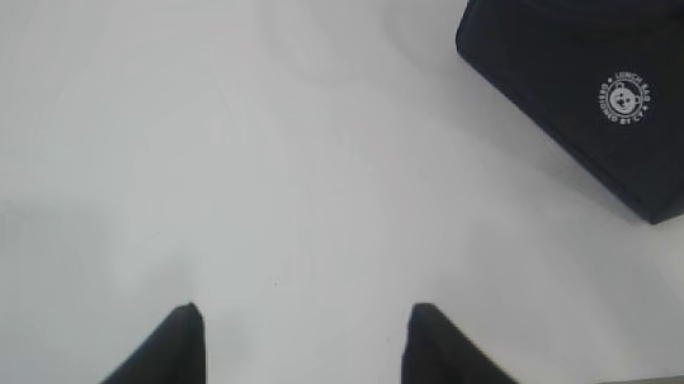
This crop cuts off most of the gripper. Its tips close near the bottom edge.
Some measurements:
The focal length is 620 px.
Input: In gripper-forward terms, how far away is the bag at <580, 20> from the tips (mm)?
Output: 300
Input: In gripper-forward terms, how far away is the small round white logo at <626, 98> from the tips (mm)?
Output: 284
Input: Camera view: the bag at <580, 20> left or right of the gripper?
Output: right
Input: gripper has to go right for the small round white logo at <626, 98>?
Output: Yes
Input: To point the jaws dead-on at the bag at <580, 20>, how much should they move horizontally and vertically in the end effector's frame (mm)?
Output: right: 173 and up: 31
